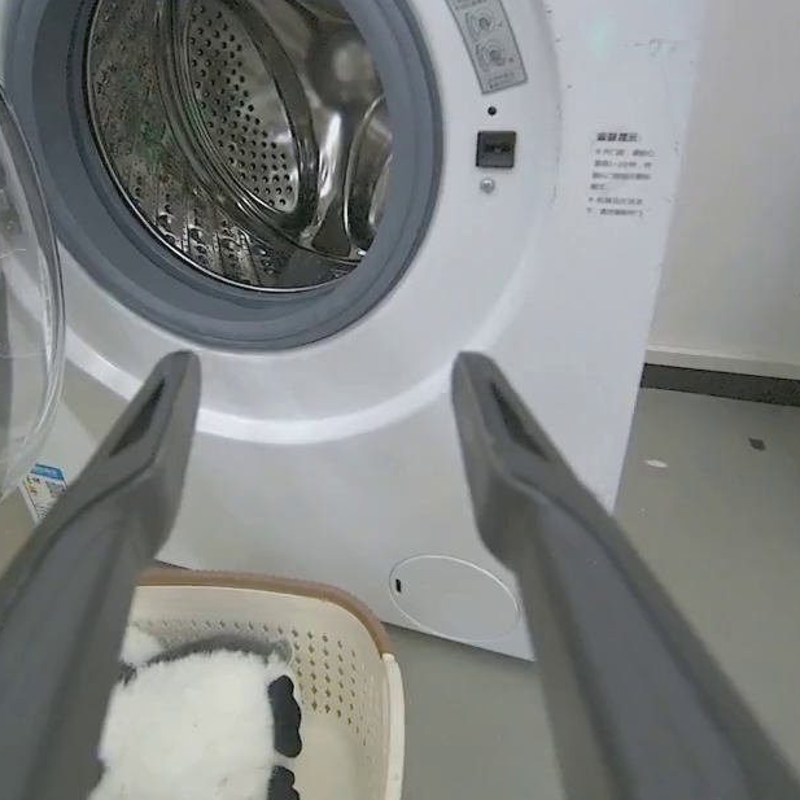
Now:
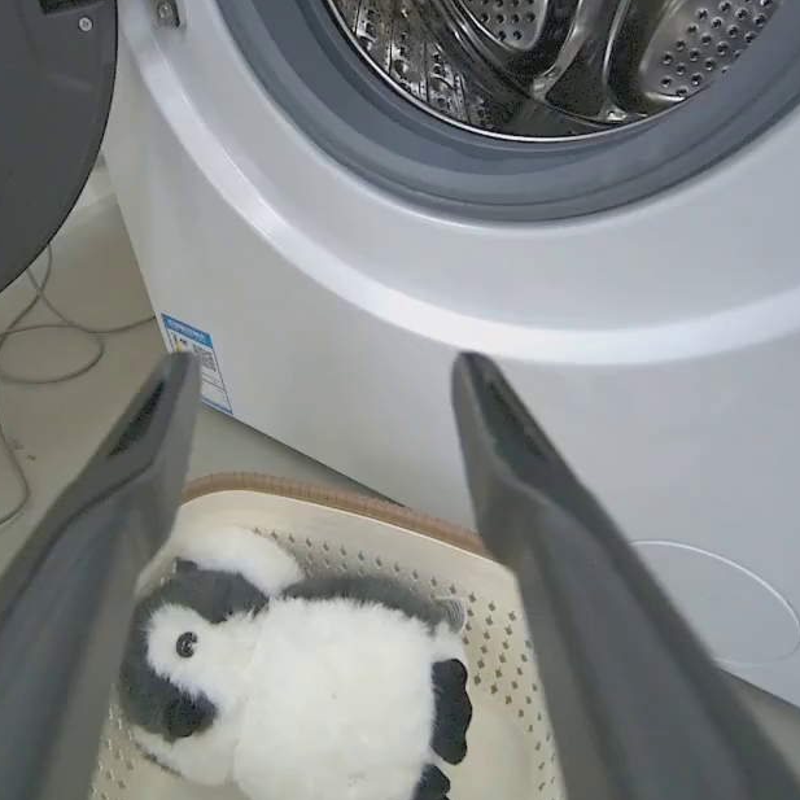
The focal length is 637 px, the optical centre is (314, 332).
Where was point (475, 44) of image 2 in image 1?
[253, 210]
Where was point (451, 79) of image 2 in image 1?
[238, 238]
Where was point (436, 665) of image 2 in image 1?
[270, 684]
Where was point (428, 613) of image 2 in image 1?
[262, 650]
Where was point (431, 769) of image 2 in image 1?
[278, 768]
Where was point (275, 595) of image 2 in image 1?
[141, 665]
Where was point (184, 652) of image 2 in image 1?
hidden
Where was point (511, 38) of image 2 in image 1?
[279, 204]
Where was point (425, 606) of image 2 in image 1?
[260, 646]
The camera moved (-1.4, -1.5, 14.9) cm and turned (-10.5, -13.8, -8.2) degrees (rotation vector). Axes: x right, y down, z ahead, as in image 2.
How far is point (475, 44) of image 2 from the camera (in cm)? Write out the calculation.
In image 1: (253, 210)
Lens distortion: small
Corrected for the turn = (253, 210) rotated by (10.5, 13.8, 8.2) degrees = (436, 84)
Parallax in y = 84 − 44 = 40 px
Pixels from centre = 84 − 332 = -248 px
Depth = (focal length × move down − pixels from centre × move ahead) ÷ parallax = (637 × (-1.5) − (-248) × 14.9) ÷ 40 = (-955.5 − (-3695.2)) ÷ 40 = 2739.7 ÷ 40 = 68.5 cm
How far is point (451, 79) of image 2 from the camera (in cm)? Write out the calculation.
In image 1: (238, 238)
Lens distortion: small
Corrected for the turn = (238, 238) rotated by (10.5, 13.8, 8.2) degrees = (416, 114)
Parallax in x = 416 − 451 = -35 px
Pixels from centre = 416 − 314 = 102 px
Depth = (focal length × move right − pixels from centre × move ahead) ÷ parallax = (637 × (-1.4) − 102 × 14.9) ÷ (-35) = (-891.8 − 1519.8) ÷ (-35) = -2411.6 ÷ (-35) = 68.9 cm
